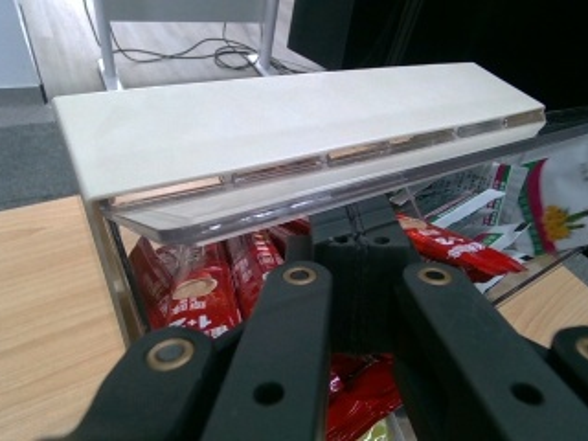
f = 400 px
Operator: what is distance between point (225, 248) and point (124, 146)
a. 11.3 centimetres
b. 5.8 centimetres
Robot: b
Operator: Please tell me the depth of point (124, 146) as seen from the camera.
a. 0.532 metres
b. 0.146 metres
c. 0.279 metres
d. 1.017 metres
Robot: b
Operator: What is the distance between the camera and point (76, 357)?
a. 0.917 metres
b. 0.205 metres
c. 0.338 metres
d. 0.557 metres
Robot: c
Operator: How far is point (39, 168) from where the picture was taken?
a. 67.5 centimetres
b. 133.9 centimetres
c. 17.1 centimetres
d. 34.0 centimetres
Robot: b
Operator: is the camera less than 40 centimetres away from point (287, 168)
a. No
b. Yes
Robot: b
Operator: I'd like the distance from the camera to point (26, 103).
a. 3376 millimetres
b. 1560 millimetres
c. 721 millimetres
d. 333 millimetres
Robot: b
